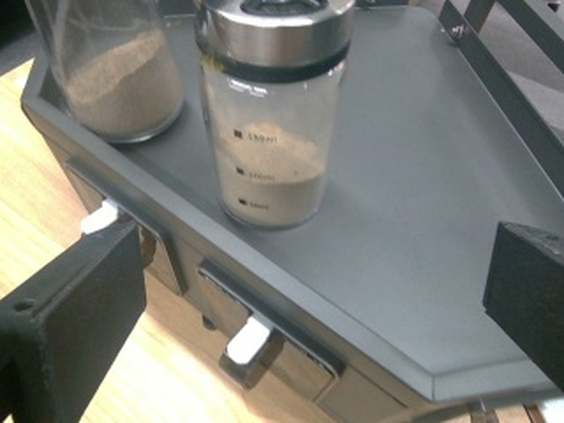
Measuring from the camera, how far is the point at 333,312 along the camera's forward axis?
0.473 feet

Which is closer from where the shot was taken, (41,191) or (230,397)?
(230,397)

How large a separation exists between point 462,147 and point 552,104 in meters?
1.610

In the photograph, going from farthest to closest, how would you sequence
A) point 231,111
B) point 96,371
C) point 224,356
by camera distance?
1. point 224,356
2. point 231,111
3. point 96,371

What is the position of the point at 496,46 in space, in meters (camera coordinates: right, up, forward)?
(0.942, 0.726, 1.677)

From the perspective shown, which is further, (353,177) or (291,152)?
(353,177)

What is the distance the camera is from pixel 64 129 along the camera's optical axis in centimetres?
19.7

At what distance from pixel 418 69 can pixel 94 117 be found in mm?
212

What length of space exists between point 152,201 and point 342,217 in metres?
0.092

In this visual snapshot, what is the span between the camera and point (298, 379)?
0.683ft

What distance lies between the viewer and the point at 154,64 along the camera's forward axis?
193 millimetres

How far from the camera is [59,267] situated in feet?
0.233

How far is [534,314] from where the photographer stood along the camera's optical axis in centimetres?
8.0

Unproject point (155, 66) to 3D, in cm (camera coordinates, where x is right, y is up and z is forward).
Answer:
(-6.4, 7.4, 19.4)

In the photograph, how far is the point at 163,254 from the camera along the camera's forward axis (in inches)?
8.48

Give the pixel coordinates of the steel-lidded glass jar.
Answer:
(274, 115)

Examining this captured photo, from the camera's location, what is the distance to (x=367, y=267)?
17.9cm

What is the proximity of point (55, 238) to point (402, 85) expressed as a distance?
0.299 m
